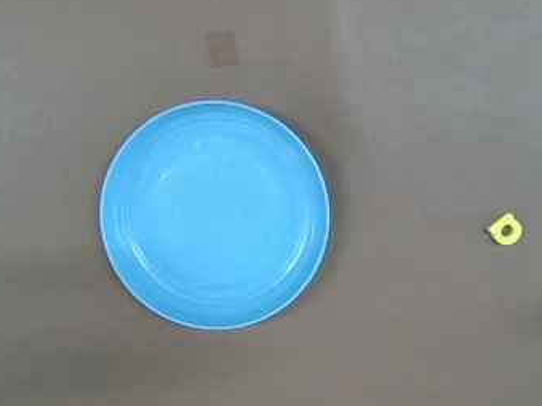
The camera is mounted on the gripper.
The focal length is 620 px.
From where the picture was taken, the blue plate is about 55.1 centimeters away.
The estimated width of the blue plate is 19.6 centimeters.
